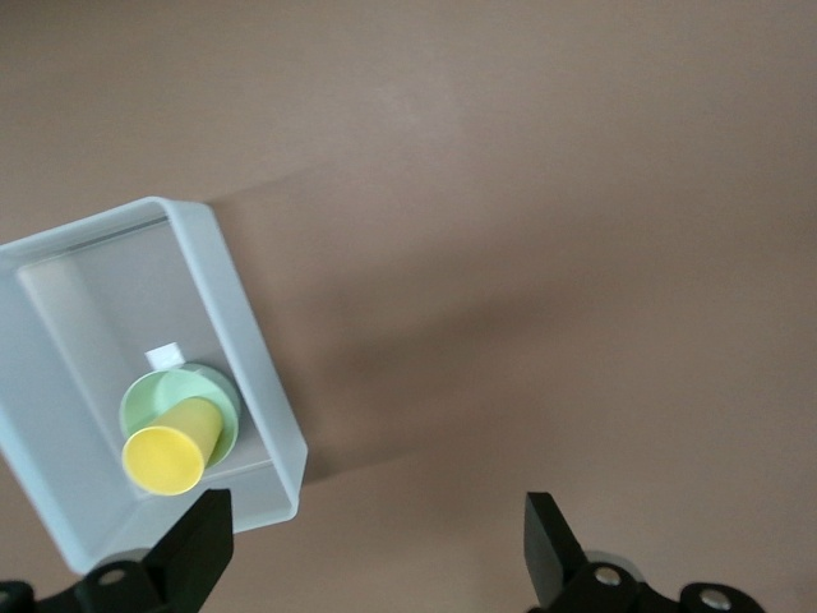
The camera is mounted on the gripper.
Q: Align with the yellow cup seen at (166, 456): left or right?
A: I'd say left.
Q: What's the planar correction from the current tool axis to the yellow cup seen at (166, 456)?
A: It's 8.4 inches left and 3.7 inches down.
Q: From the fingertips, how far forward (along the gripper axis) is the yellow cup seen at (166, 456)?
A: Close to 10.8 inches.
